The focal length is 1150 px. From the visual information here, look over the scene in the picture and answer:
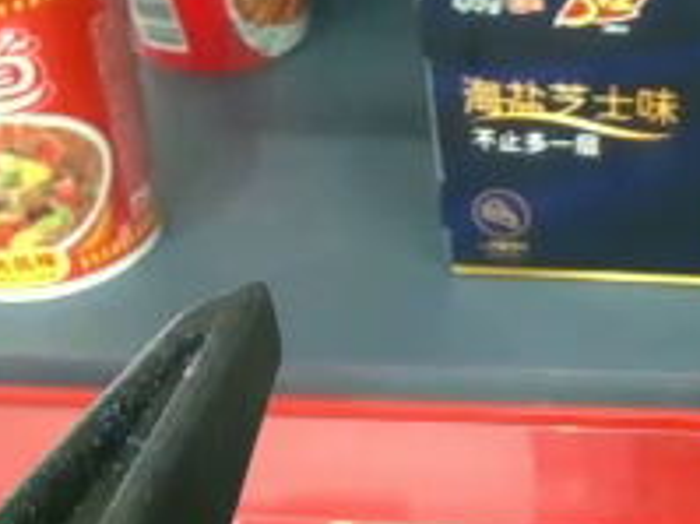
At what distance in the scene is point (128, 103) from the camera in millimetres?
329

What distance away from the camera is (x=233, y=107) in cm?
42.5

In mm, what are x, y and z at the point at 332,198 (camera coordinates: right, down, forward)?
(-3, -19, 363)

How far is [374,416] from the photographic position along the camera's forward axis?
0.931 ft

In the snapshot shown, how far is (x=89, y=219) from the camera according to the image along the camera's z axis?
331 mm

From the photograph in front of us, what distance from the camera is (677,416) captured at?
0.264m

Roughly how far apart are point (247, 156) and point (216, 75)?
67 millimetres

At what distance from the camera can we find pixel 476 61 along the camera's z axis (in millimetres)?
287

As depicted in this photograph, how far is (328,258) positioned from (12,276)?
8.3 cm

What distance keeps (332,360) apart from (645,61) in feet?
0.349

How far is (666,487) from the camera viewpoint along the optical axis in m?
0.266

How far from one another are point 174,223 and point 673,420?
0.551 feet

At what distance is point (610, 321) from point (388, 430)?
64 mm

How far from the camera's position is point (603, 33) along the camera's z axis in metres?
0.272

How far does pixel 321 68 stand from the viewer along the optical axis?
0.442m

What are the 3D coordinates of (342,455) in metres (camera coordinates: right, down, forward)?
(-0.001, 0.048, 0.288)

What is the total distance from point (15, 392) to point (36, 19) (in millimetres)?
92

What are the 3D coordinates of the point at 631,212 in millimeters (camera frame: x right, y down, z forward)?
(73, -13, 294)
